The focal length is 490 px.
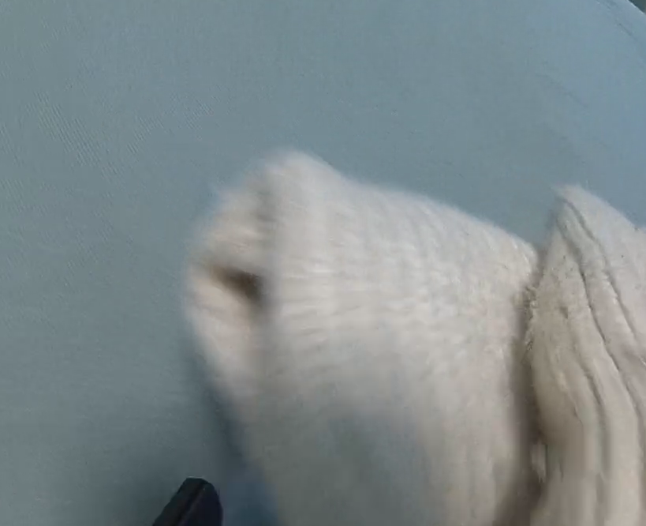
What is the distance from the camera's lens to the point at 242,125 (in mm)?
251

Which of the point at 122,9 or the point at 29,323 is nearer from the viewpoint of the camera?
the point at 29,323

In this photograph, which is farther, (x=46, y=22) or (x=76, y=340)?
(x=46, y=22)

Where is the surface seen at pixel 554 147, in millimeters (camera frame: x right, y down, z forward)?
(171, -94, 335)

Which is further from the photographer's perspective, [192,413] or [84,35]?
[84,35]

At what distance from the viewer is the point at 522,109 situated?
0.340 metres

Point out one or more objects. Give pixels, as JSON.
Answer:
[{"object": "cream ribbed knit garment", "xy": [471, 401]}]

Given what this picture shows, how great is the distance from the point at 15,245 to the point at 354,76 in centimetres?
21.3

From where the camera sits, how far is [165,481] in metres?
0.171

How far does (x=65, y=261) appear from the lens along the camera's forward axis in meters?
0.196

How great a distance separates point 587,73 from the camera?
0.420 m

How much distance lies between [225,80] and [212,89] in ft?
0.033

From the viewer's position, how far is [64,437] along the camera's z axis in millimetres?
168

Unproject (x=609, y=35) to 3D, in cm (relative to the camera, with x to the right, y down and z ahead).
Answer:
(34.6, -31.2, 50.0)

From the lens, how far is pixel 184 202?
8.82 inches

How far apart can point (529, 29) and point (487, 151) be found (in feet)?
0.697

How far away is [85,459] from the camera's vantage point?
6.55 inches

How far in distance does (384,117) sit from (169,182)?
13.1 cm
